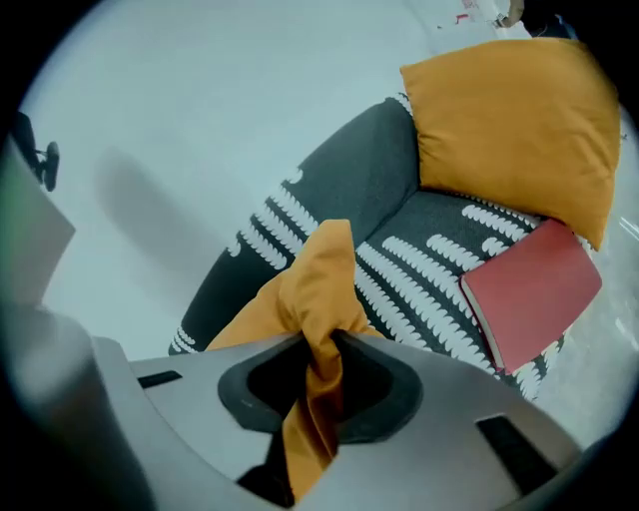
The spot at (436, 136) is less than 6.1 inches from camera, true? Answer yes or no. No.
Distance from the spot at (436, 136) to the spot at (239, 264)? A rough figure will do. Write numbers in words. Twenty-six inches.
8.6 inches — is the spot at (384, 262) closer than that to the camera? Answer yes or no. No.
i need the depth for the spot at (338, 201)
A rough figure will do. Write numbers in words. Sixteen inches.
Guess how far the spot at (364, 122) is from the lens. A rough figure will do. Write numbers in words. Fifteen inches.
